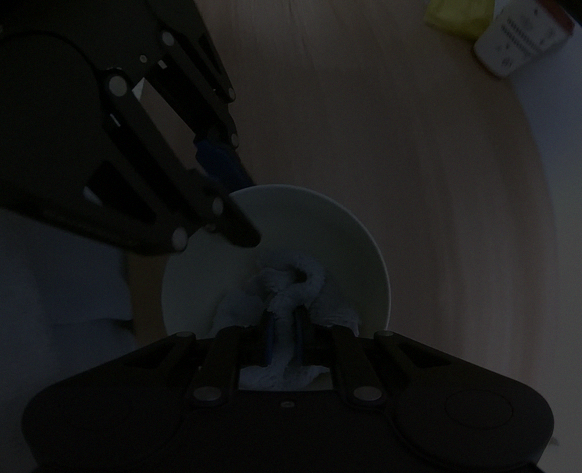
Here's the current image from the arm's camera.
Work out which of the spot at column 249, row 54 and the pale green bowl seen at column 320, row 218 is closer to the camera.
the pale green bowl seen at column 320, row 218
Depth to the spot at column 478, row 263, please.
0.188 metres
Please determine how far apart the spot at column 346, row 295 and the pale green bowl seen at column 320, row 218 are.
0.045 metres
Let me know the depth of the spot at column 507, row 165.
0.202 metres
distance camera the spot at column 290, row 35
0.198 metres
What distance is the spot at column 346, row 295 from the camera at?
0.148 metres
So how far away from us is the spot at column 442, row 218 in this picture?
0.188 metres
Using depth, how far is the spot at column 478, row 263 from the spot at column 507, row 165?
0.117 metres
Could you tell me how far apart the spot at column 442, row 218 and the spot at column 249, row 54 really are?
0.210 metres
